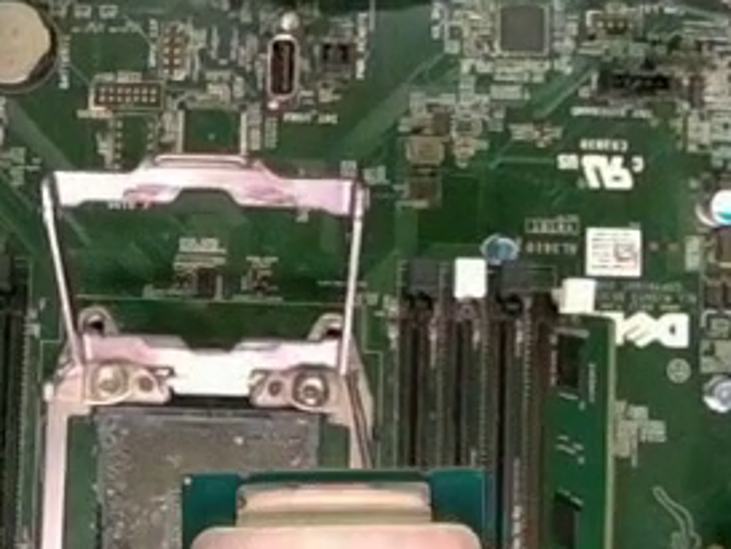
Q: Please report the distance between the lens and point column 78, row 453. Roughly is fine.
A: 245mm
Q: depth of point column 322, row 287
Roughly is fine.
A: 252mm
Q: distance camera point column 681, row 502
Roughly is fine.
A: 261mm
